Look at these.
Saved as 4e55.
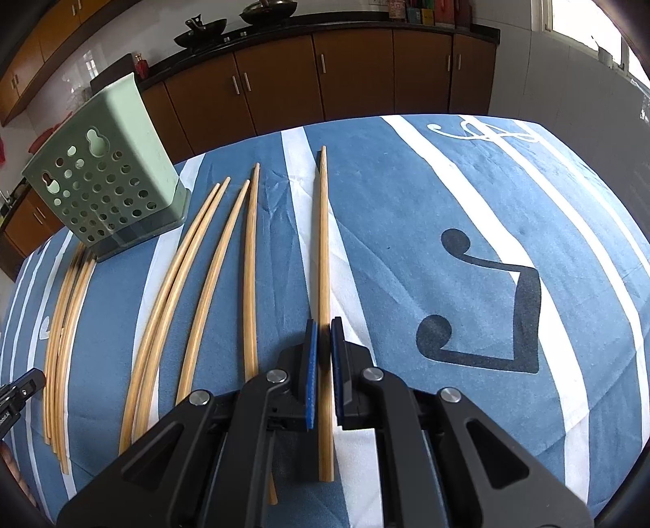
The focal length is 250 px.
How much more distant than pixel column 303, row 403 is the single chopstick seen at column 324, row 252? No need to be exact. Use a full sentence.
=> The difference in camera distance, the single chopstick seen at column 324, row 252 minus pixel column 303, row 403, is 0.09 m.
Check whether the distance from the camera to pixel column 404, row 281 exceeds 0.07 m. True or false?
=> true
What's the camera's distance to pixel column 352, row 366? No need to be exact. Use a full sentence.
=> From the viewpoint of this photo, pixel column 352, row 366 is 0.09 m away.
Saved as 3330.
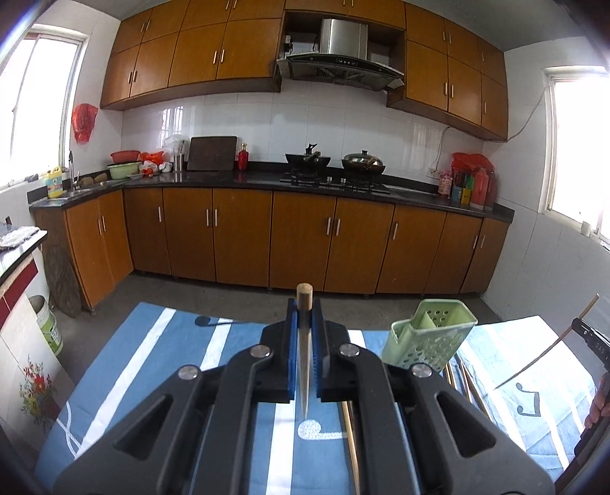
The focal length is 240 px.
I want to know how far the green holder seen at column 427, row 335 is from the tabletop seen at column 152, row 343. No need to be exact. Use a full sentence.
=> The distance from the green holder seen at column 427, row 335 to the tabletop seen at column 152, row 343 is 0.46 m.
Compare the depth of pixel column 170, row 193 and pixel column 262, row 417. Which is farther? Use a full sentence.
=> Given pixel column 170, row 193 and pixel column 262, row 417, the farther one from the lens is pixel column 170, row 193.
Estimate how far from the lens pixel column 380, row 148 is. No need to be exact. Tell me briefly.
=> The depth of pixel column 380, row 148 is 1.79 m.
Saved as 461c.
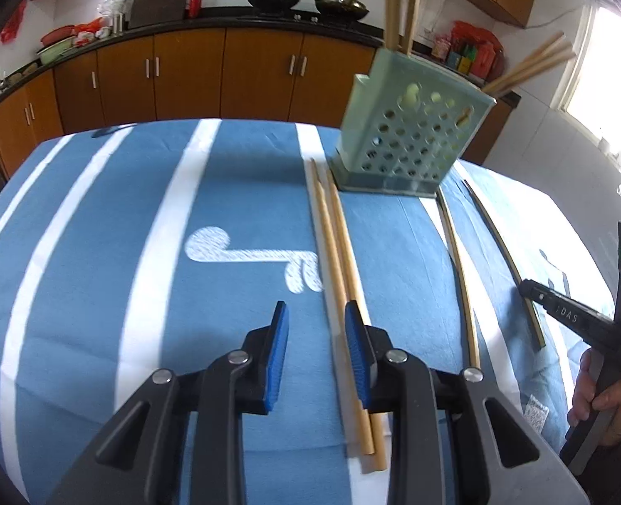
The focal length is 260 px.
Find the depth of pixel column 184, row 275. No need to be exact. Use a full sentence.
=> From the look of it, pixel column 184, row 275 is 0.16 m from the camera.
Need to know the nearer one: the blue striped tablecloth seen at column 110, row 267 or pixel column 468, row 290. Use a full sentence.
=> Of the blue striped tablecloth seen at column 110, row 267 and pixel column 468, row 290, the one in front from the camera's view is the blue striped tablecloth seen at column 110, row 267.
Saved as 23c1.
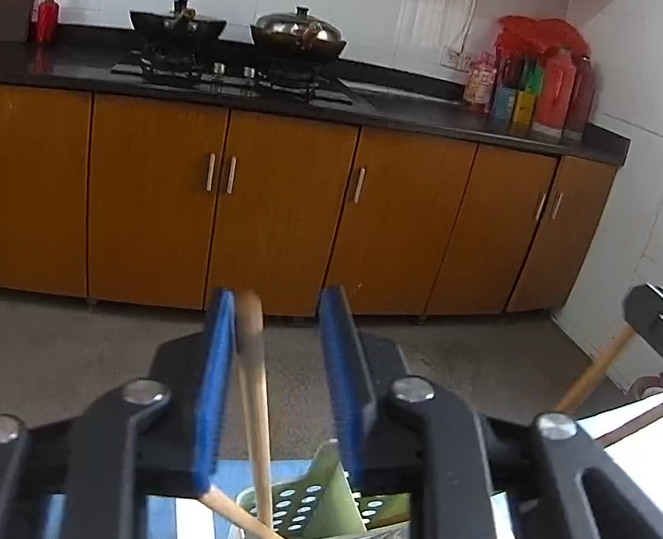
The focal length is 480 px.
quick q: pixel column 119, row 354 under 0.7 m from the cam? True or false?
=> false
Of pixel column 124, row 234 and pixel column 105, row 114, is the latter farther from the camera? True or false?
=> false
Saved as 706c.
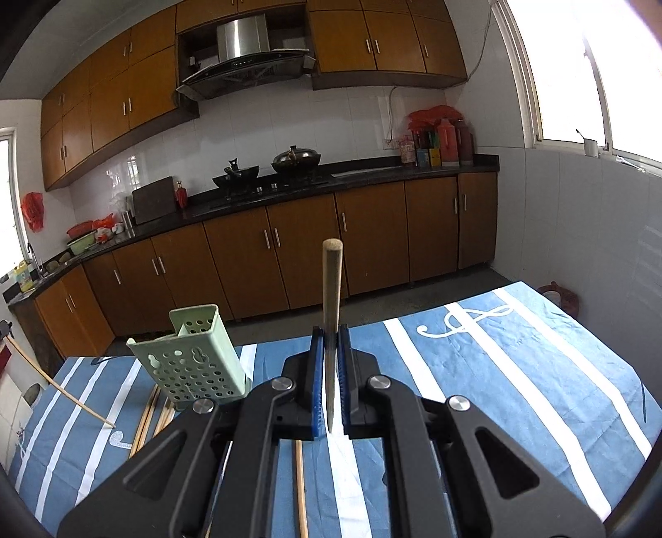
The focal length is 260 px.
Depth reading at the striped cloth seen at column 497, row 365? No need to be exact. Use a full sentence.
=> The camera is separated from the striped cloth seen at column 497, row 365 by 0.31 m.
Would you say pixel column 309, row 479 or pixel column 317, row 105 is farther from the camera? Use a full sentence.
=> As for pixel column 309, row 479 and pixel column 317, row 105, the farther away is pixel column 317, row 105.
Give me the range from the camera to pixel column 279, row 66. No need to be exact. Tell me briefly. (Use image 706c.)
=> The scene depth at pixel column 279, row 66 is 1.25 m.
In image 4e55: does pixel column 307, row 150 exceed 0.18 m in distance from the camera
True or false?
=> true
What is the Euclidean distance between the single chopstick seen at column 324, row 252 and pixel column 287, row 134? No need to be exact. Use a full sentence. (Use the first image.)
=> A string stretched from the single chopstick seen at column 324, row 252 to pixel column 287, row 134 would measure 0.20 m.
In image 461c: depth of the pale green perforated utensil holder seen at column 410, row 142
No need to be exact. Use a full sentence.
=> The pale green perforated utensil holder seen at column 410, row 142 lies at roughly 0.21 m from the camera.
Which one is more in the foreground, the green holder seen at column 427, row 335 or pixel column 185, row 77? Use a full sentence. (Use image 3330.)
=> Weighing the green holder seen at column 427, row 335 against pixel column 185, row 77 for camera distance, the nearer is the green holder seen at column 427, row 335.
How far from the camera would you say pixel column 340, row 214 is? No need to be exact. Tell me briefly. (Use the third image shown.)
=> The scene depth at pixel column 340, row 214 is 0.22 m.
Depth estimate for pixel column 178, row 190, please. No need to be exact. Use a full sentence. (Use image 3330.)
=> Pixel column 178, row 190 lies at roughly 1.34 m from the camera.
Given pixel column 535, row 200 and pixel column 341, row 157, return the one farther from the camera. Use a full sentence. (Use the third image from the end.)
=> Seen from the camera, of pixel column 535, row 200 and pixel column 341, row 157 the further one is pixel column 535, row 200.
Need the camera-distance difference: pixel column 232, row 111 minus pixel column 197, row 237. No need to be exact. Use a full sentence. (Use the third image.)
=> The depth gap between pixel column 197, row 237 and the farther pixel column 232, row 111 is 1.01 m.
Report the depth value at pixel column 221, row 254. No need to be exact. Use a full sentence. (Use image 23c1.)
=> The distance between the lens and pixel column 221, row 254 is 1.44 m.
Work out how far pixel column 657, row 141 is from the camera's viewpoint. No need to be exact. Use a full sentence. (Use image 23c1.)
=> Pixel column 657, row 141 appears at a camera distance of 1.51 m.
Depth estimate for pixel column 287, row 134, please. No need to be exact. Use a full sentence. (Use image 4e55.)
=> The range from the camera to pixel column 287, row 134 is 0.28 m.
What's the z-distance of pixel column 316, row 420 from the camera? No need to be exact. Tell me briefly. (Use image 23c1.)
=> The depth of pixel column 316, row 420 is 1.32 m.
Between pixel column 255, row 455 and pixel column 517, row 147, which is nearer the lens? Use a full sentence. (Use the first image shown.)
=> Checking pixel column 517, row 147 against pixel column 255, row 455, the one with less depth is pixel column 255, row 455.
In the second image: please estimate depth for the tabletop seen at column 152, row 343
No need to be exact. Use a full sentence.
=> The tabletop seen at column 152, row 343 appears at a camera distance of 0.35 m.
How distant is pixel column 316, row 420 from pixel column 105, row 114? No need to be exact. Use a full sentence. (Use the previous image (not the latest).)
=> Going straight from pixel column 105, row 114 to pixel column 316, row 420 covers 1.03 m.
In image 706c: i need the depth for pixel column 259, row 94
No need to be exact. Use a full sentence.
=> From the lens, pixel column 259, row 94 is about 1.55 m away.
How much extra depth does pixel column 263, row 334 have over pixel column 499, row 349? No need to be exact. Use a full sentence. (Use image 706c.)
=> With pixel column 499, row 349 set to zero depth, pixel column 263, row 334 sits at 1.17 m.
